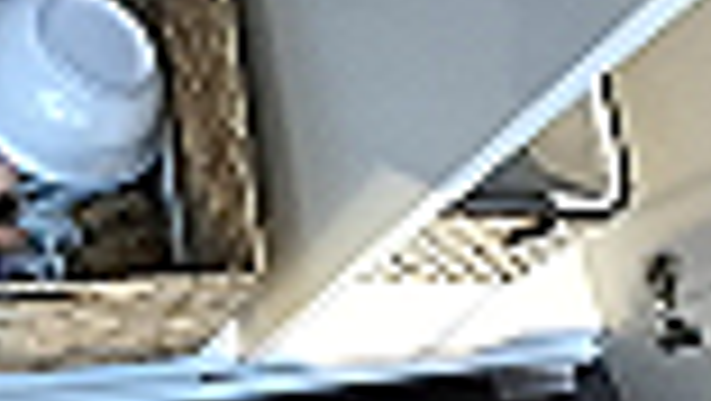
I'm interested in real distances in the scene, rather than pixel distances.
* **d(the spot at pixel (159, 113), the spot at pixel (505, 259)):** 34cm
* **deeper of the spot at pixel (423, 168) and the spot at pixel (232, 332):** the spot at pixel (232, 332)
* **the spot at pixel (159, 113) behind the spot at pixel (369, 13) (depth):** 22cm
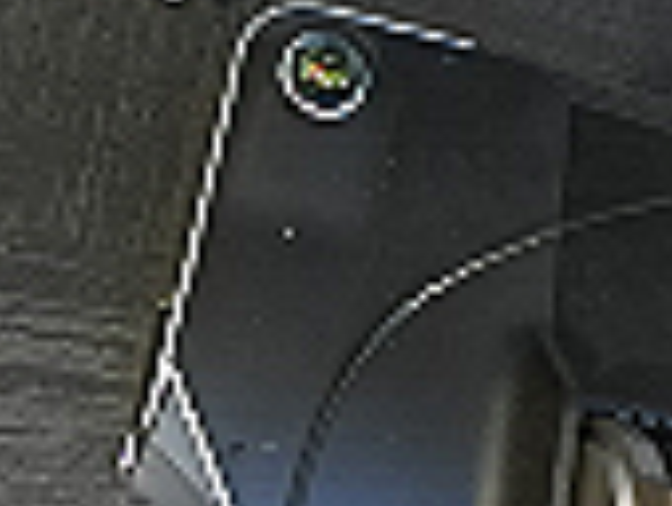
* **d(the spot at pixel (367, 249), the spot at pixel (438, 249)):** 5cm
* **deeper of the spot at pixel (75, 343) and the spot at pixel (367, 59):** the spot at pixel (75, 343)
* **the spot at pixel (438, 249) behind the spot at pixel (652, 494) (depth):** 12cm
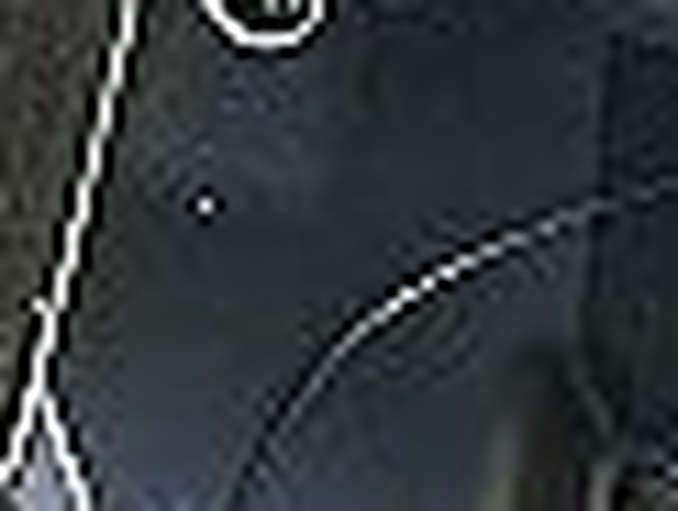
* **d(the spot at pixel (250, 383), the spot at pixel (639, 361)):** 20cm
* **deeper of the spot at pixel (250, 383) and the spot at pixel (494, 61):** the spot at pixel (494, 61)
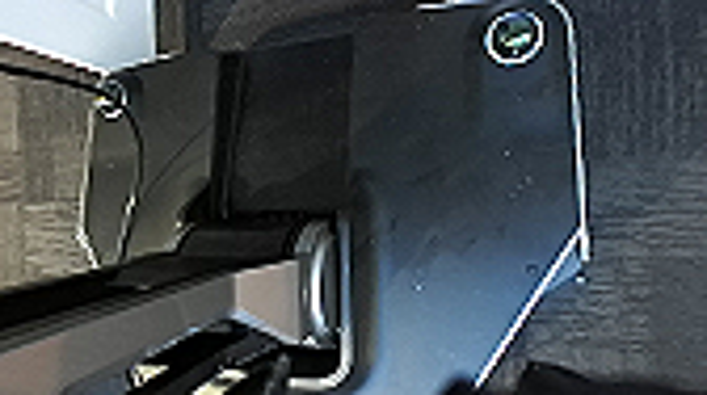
* **d(the spot at pixel (27, 220), the spot at pixel (574, 296)):** 136cm
* **deeper of the spot at pixel (574, 296) and the spot at pixel (397, 128):** the spot at pixel (574, 296)
